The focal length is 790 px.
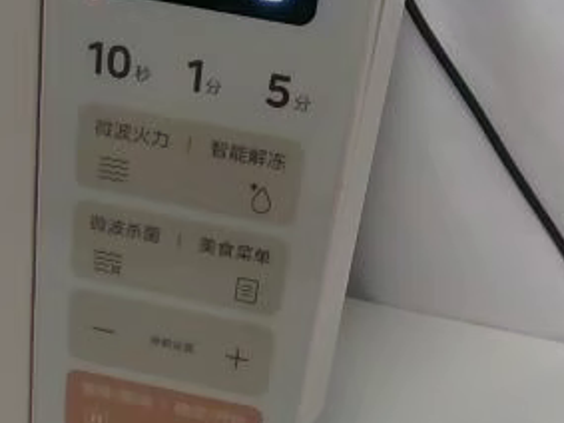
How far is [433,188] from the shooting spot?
45.8 centimetres

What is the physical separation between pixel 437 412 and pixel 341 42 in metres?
0.269

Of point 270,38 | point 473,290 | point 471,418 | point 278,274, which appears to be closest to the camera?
point 270,38

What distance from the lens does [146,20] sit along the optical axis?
19.5 cm

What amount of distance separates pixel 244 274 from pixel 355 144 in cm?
4.7

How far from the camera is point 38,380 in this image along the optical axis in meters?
0.238

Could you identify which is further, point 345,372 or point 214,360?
point 345,372

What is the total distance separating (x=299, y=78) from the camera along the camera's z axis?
19.4 centimetres

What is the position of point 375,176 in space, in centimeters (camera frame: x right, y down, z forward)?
(5.5, -2.0, 46.4)

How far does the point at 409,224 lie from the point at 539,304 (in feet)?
0.304

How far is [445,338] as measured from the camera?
18.63 inches

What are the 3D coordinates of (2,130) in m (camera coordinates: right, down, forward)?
(-0.074, -0.021, 0.211)

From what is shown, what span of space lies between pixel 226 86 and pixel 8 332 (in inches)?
3.99

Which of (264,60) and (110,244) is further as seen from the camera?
(110,244)

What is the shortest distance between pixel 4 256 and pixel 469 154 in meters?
0.292

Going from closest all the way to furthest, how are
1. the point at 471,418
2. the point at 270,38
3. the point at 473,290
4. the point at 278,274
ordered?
the point at 270,38, the point at 278,274, the point at 471,418, the point at 473,290

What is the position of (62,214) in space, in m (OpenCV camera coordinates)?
(-0.060, 0.001, 0.217)

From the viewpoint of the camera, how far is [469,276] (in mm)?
474

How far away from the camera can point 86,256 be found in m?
0.220

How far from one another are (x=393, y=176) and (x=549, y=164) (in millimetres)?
87

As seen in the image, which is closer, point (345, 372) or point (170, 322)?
point (170, 322)

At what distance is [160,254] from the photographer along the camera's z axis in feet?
0.709

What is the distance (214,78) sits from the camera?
0.648 feet
